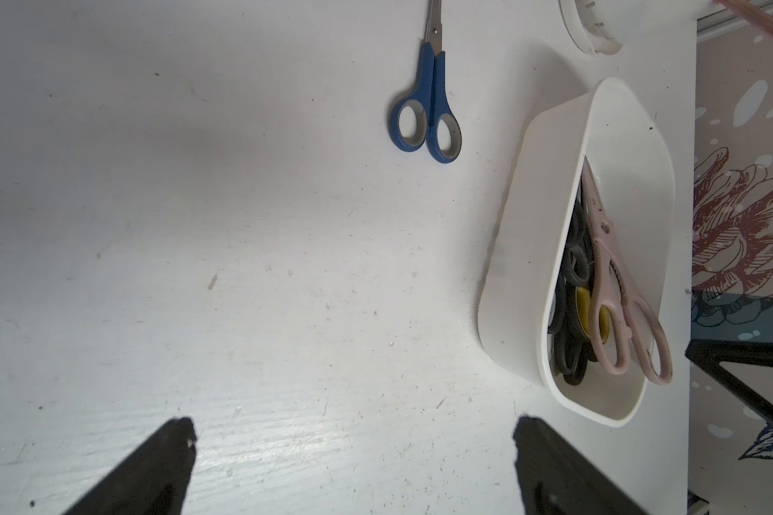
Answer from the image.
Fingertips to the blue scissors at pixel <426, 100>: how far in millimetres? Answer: About 216 millimeters
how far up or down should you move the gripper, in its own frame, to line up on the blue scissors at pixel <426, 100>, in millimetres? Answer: Up by 54 millimeters
